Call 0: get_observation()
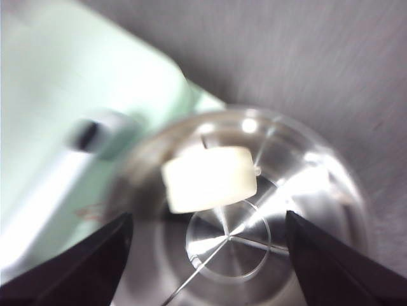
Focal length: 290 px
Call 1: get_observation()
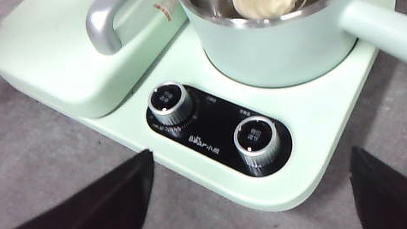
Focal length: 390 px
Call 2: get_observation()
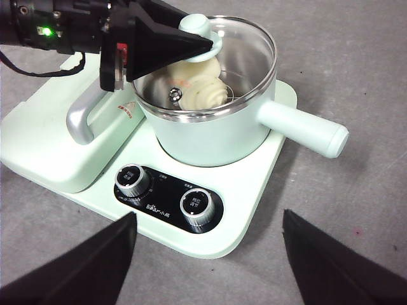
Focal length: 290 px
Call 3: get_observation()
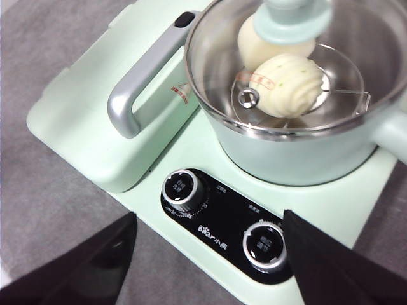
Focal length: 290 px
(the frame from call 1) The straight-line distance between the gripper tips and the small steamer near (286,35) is 0.163 m.
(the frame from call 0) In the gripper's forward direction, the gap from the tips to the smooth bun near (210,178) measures 0.046 m.
